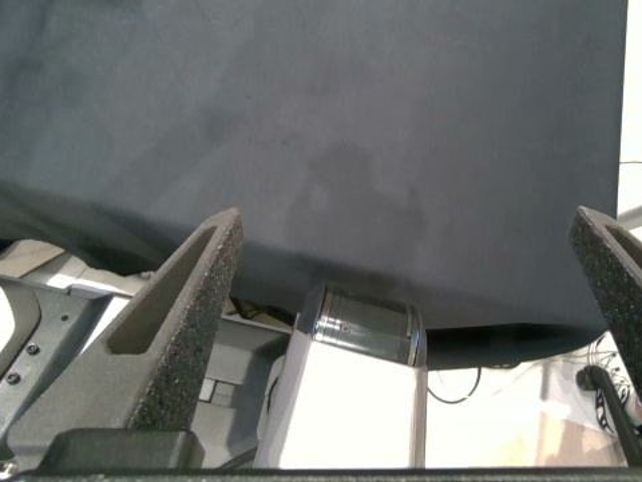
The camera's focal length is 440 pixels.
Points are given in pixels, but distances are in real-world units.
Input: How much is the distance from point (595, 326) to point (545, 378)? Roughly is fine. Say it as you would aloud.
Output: Eighty-seven centimetres
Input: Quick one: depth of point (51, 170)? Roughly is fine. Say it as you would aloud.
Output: Forty-one centimetres
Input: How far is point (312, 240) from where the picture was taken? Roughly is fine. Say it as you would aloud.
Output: Forty-one centimetres
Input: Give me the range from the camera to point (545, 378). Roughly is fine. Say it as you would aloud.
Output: One hundred sixteen centimetres
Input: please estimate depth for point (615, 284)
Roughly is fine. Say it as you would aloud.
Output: Nine centimetres
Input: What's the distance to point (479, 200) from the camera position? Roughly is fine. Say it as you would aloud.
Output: Forty-three centimetres
